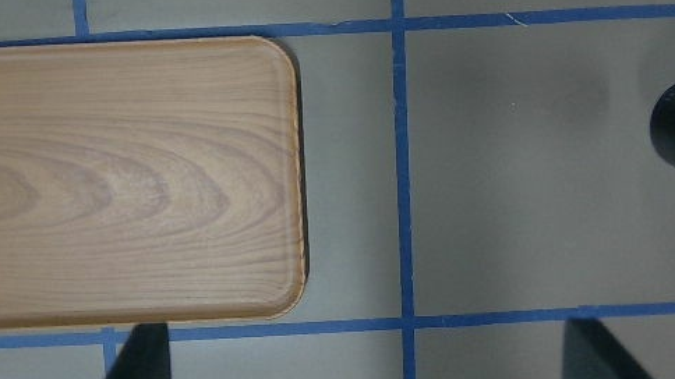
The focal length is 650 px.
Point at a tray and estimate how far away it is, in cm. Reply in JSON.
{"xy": [102, 183], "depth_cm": 51.0}
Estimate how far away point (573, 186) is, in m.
0.516
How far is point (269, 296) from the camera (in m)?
0.522
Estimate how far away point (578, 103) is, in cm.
50.9
